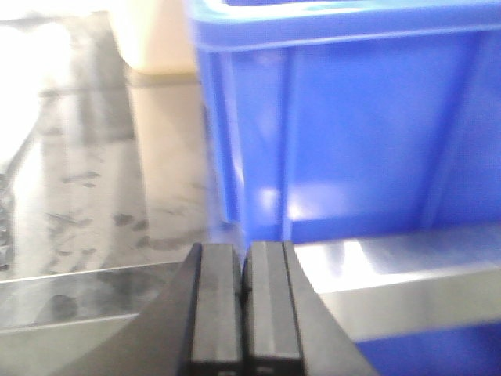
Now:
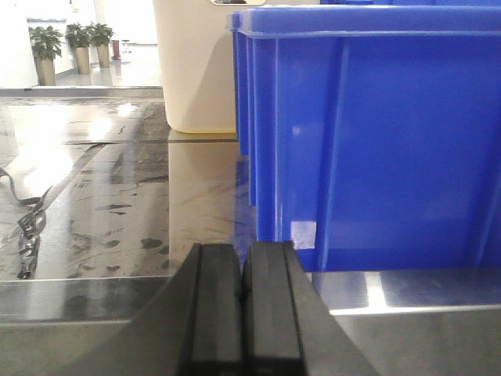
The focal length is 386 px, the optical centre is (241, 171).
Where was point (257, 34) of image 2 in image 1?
[208, 48]
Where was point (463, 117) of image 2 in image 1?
[415, 103]
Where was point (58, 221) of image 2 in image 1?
[27, 199]
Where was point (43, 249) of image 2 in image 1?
[16, 235]
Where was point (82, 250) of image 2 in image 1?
[56, 232]
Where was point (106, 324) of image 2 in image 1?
[91, 322]
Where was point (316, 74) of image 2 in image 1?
[271, 76]
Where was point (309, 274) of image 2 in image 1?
hidden
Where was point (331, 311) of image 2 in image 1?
hidden
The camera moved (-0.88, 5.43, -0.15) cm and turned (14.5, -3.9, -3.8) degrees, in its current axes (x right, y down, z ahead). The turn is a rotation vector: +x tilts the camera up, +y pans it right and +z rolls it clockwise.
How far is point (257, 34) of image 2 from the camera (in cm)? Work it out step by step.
Match in image 1: (208, 48)
Lens distortion: small
With the camera's turn undone = (208, 48) rotated by (-14.5, 3.9, 3.8) degrees = (240, 149)
Shift in y = 149 - 34 = 115 px
Pixels from centre = 149 - 171 = -22 px
Depth = (focal length · move down - pixels from centre · move ahead) / shift = (386 · 5.43 - (-22) · (-0.15)) / 115 = (2095.98 - 3.3) / 115 = 2092.68 / 115 = 18.2 cm
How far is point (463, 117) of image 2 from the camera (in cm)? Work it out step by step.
Match in image 1: (415, 103)
Lens distortion: small
With the camera's turn undone = (415, 103) rotated by (-14.5, 3.9, 3.8) degrees = (447, 214)
Shift in y = 214 - 117 = 97 px
Pixels from centre = 214 - 171 = 43 px
Depth = (focal length · move down - pixels from centre · move ahead) / shift = (386 · 5.43 - 43 · (-0.15)) / 97 = (2095.98 - (-6.45)) / 97 = 2102.43 / 97 = 21.7 cm
